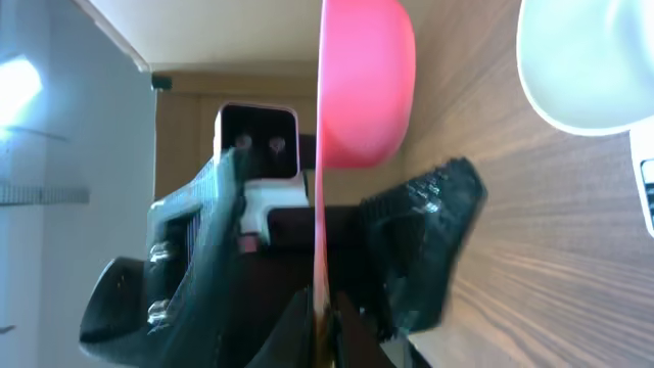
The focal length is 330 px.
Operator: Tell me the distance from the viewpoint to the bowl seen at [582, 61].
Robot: 242 millimetres
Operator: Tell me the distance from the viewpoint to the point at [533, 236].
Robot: 395 millimetres
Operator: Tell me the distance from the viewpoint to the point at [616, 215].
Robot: 288 millimetres
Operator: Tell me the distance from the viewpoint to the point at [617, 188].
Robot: 288 millimetres
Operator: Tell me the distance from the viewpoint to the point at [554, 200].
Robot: 363 millimetres
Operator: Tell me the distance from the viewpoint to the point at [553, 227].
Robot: 364 millimetres
